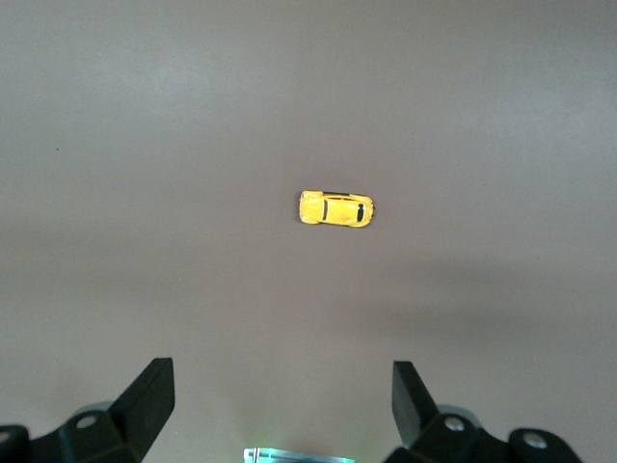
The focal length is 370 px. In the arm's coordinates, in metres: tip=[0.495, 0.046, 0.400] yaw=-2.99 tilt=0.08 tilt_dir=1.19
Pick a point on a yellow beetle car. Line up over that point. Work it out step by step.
Yellow beetle car: at (331, 207)
Going straight down, the gripper lands at: (311, 223)
Offset right in the picture ≈ 0.029 m
Offset up in the picture ≈ 0.029 m
Picture right, in the arm's axes = (cos(yaw), sin(yaw)) = (cos(-2.99), sin(-2.99)) = (-0.989, -0.151)
Picture up, in the arm's axes = (-sin(yaw), cos(yaw)) = (0.151, -0.989)
Move = offset right × picture right + offset up × picture up = 0.029 × (-0.989, -0.151) + 0.029 × (0.151, -0.989) = (-0.024, -0.033) m
New position = tip + move = (0.495, 0.046) + (-0.024, -0.033) = (0.471, 0.013) m
Distance to move = √((-0.024)² + (-0.033)²) = 0.041 m
Lined up before the move (within 0.02 m)? 0.041 ≥ 0.02, so no
